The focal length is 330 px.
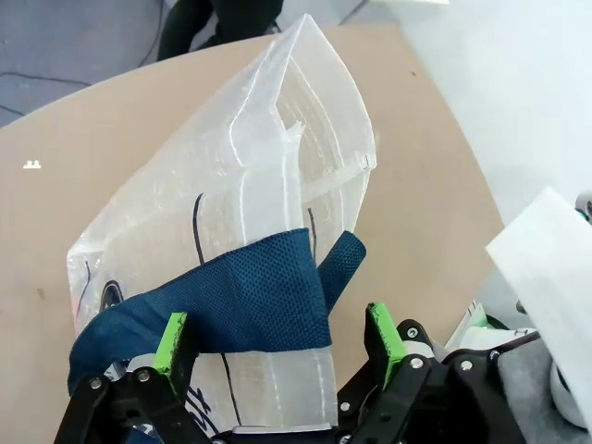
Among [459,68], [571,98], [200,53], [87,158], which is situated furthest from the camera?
[459,68]

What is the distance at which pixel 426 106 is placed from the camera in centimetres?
63.5

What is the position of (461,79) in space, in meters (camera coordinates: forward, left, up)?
(1.036, -0.580, 0.587)

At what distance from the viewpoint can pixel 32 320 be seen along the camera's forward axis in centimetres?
25.5

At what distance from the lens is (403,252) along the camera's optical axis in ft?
1.71

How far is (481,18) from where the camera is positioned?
859 millimetres

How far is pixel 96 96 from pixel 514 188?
4.253ft

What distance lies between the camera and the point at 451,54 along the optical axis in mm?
1008

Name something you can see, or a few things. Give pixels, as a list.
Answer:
- navy strap handle [231,296]

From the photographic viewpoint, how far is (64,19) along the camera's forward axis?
3.462 feet

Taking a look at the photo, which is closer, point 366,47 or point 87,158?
point 87,158

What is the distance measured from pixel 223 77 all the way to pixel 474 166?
0.59 metres

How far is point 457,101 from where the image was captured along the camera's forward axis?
1095mm

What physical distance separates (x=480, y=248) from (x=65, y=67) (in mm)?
1652

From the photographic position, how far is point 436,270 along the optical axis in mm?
557

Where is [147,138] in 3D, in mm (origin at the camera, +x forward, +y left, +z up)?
(353, 183, 119)

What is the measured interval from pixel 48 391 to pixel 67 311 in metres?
0.09

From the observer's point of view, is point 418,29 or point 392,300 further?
point 418,29
